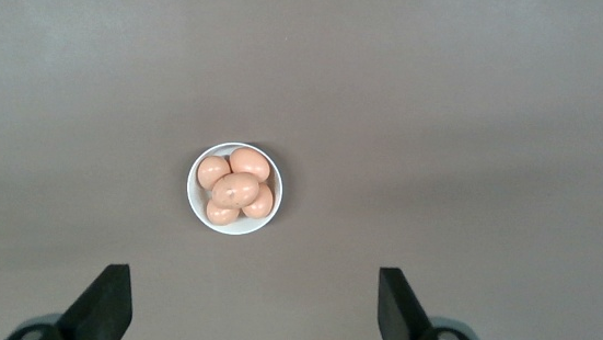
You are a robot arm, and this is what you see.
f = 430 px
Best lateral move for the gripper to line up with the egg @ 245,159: left.
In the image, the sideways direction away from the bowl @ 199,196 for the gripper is right.
